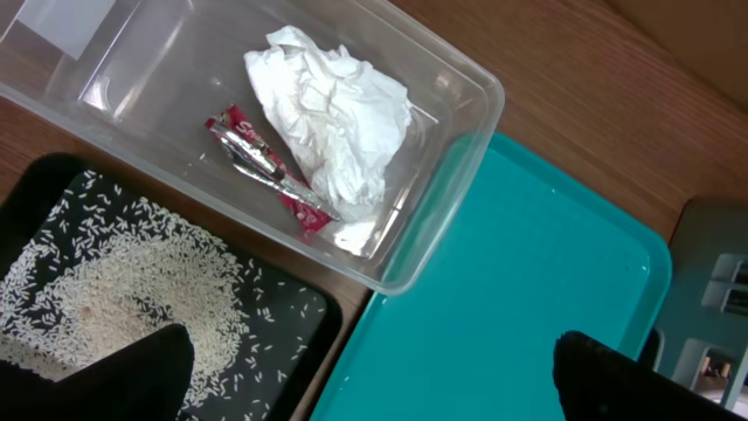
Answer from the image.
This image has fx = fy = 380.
Input: With respect to the gripper, is the red wrapper @ (312, 218) located on the left or on the right? Answer in JSON.
Output: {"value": "left"}
Input: What's the forward offset of the red wrapper @ (312, 218) from the fingertips along the tool axis? In cm, please. Answer in JSON.
Output: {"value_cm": 23.4}
